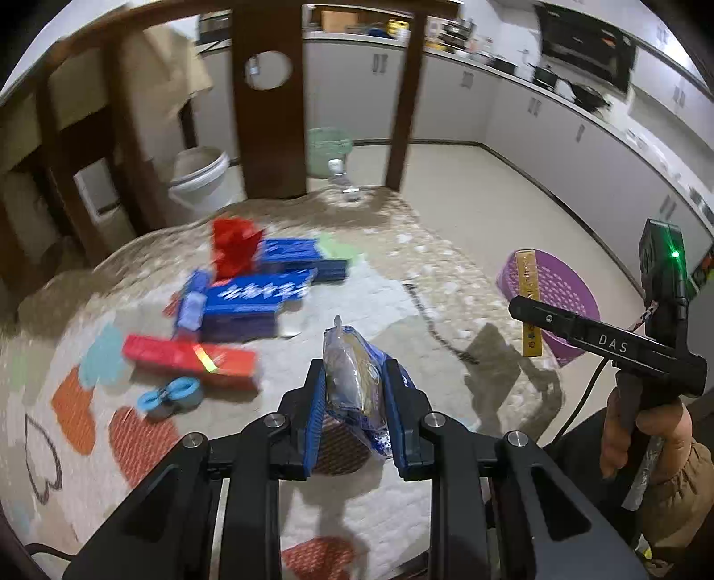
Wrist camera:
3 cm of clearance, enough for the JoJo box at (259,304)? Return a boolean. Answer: false
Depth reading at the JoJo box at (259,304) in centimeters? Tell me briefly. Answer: It's 23.7 cm away.
